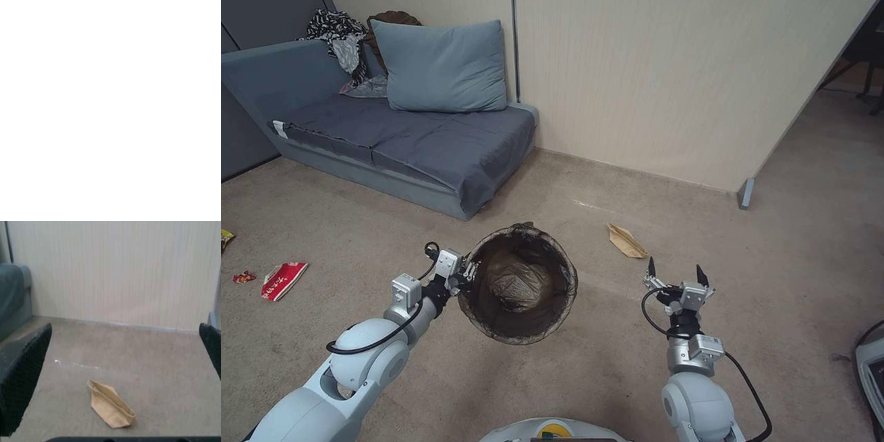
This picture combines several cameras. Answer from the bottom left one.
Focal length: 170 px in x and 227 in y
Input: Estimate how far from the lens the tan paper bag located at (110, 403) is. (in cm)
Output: 58.8 centimetres
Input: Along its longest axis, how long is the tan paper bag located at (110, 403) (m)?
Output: 0.210 metres
